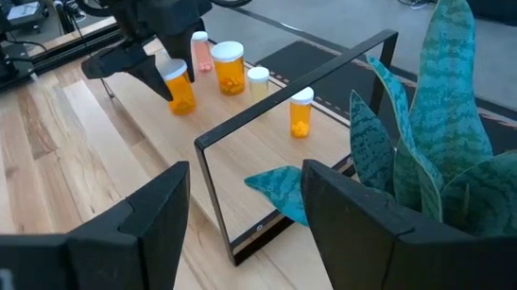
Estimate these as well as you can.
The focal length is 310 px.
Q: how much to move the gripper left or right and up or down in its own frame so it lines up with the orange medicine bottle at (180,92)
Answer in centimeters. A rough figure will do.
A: 6 cm left / 5 cm down.
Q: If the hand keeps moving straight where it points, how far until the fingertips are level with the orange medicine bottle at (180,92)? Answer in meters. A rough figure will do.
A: 0.30 m.
